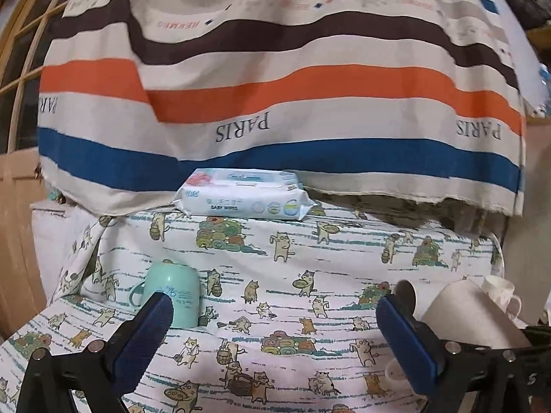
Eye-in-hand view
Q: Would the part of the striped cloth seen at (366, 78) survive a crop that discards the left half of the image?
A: yes
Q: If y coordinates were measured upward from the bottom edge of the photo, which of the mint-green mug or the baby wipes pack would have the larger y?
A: the baby wipes pack
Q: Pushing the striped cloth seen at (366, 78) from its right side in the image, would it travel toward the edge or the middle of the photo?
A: the middle
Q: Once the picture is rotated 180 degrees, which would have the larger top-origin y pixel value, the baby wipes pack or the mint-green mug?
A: the baby wipes pack
